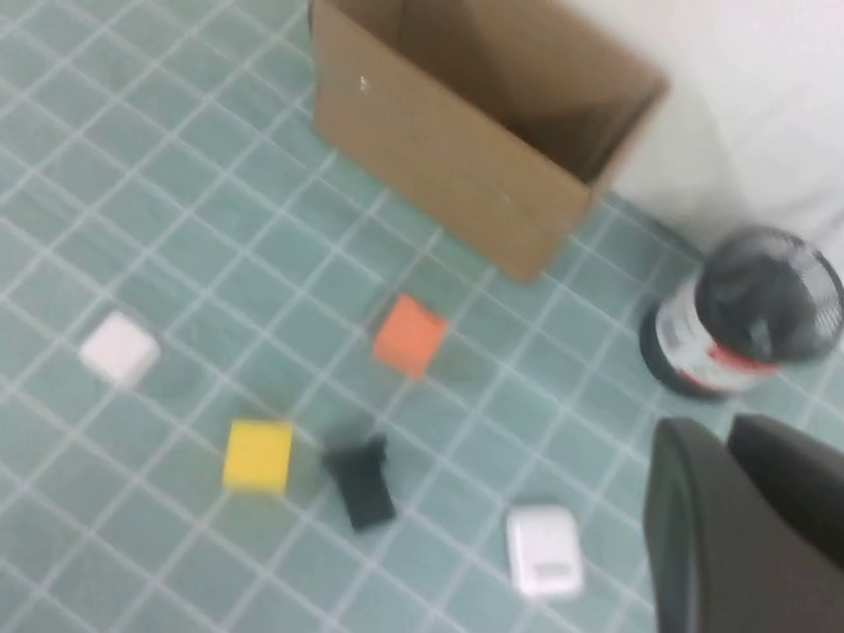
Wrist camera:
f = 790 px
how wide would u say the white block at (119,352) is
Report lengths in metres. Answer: 0.040
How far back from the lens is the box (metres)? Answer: 0.547
